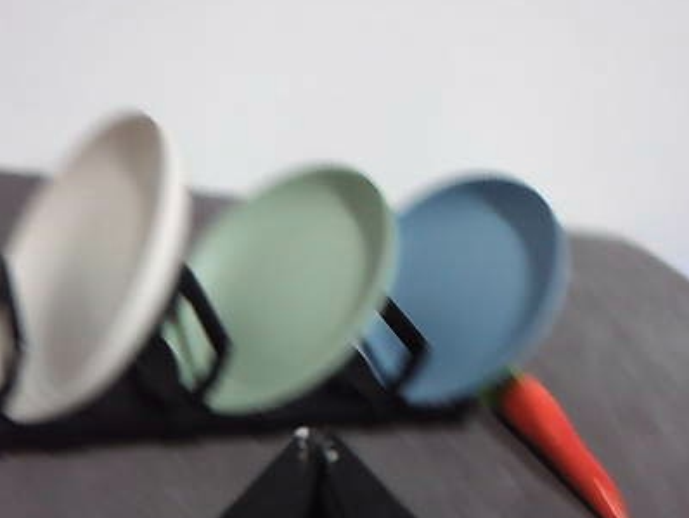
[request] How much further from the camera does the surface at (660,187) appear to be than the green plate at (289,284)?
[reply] Approx. 66.9cm.
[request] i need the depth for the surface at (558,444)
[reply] Approx. 60.3cm.
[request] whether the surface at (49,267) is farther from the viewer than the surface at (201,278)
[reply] Nope.
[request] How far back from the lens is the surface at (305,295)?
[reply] Approx. 55.4cm.
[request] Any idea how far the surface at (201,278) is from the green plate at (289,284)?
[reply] Approx. 7.1cm.
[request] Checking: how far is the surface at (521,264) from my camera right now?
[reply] Approx. 60.0cm.
